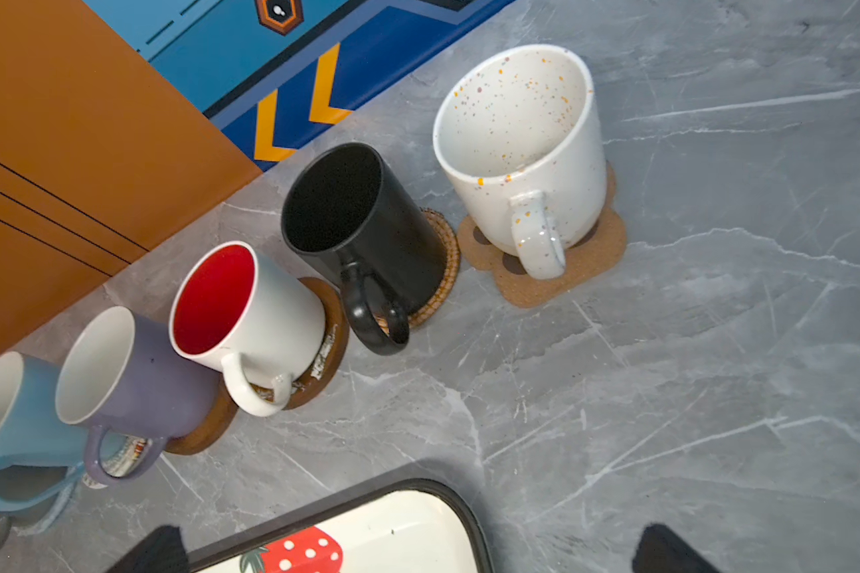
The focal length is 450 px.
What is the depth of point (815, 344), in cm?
22.6
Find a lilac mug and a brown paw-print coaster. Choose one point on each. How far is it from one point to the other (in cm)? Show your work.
Lilac mug: at (128, 387), depth ≈ 32.5 cm
Brown paw-print coaster: at (598, 251), depth ≈ 29.1 cm
Difference across the image ≈ 33.9 cm
Depth difference = 32.5 - 29.1 = 3.4 cm
Straight-line distance = sqrt(difference across the image^2 + depth difference^2) = sqrt(33.9^2 + 3.4^2) = 34.1 cm
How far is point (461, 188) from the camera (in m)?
0.25
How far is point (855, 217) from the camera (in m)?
0.24
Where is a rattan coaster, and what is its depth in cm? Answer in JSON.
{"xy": [447, 241], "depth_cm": 35.3}
